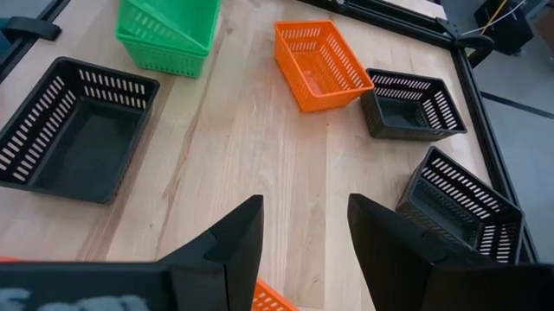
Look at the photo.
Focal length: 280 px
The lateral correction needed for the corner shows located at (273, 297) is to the left.
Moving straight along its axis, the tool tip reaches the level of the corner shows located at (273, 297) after 101 millimeters.
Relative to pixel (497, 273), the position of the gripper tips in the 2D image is higher.
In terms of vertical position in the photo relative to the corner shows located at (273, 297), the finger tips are further up.
